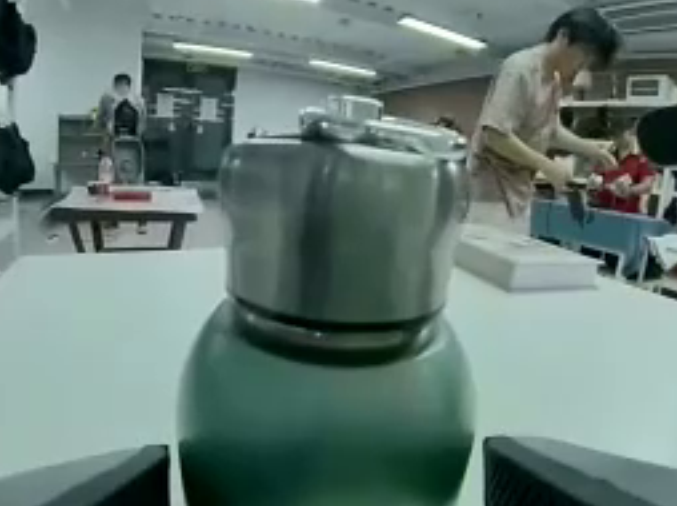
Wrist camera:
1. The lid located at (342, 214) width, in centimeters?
3.8 centimeters
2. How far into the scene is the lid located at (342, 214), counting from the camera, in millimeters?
56 millimeters
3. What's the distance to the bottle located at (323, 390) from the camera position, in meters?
0.059 meters
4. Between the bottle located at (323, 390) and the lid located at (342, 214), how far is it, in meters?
0.027 meters
